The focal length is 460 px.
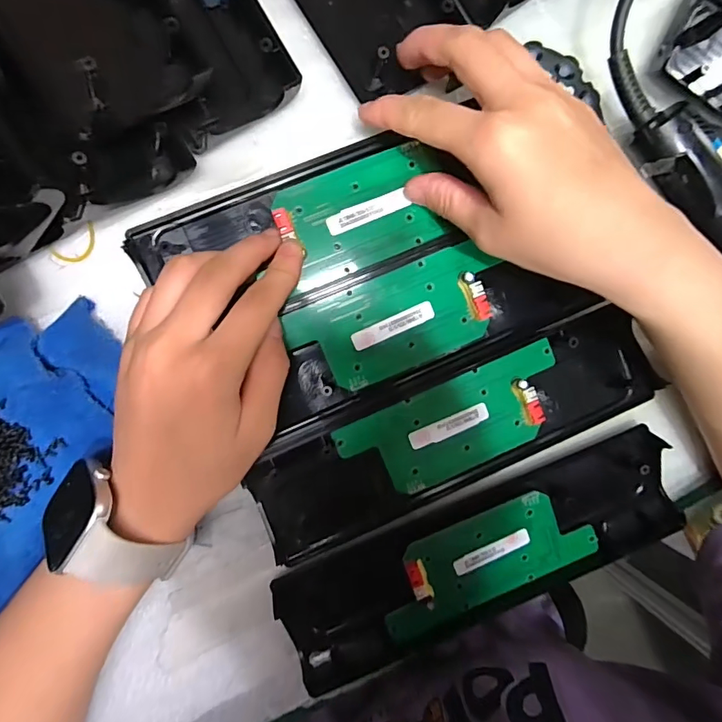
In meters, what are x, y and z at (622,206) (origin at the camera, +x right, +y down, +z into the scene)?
(0.108, -0.064, 0.189)

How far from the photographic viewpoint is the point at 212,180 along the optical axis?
0.25 metres

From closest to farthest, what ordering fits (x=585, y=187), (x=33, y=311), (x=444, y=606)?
(x=585, y=187)
(x=33, y=311)
(x=444, y=606)

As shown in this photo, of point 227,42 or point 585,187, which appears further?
point 227,42

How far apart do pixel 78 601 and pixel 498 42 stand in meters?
0.32

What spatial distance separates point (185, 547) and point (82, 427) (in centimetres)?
8.7

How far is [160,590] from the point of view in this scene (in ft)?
0.85

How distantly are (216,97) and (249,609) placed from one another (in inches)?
11.36

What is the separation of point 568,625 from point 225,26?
1.655ft

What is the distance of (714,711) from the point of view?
0.756 ft

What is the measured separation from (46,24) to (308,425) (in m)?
0.22

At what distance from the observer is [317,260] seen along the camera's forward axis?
251 millimetres

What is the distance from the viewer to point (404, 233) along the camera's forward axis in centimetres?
25.8

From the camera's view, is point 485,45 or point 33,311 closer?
point 485,45

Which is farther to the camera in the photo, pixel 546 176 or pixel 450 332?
pixel 450 332

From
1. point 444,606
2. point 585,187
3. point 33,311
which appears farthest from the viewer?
point 444,606

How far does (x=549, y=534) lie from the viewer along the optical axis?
279 mm

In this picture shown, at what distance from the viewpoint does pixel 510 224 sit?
8.05 inches

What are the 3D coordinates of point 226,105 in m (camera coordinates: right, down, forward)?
(-0.073, -0.139, 0.249)

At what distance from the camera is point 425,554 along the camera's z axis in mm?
269

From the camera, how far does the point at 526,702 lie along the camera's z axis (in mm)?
247

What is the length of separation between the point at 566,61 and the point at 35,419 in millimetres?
353

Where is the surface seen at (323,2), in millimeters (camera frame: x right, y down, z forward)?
(-20, -194, 249)
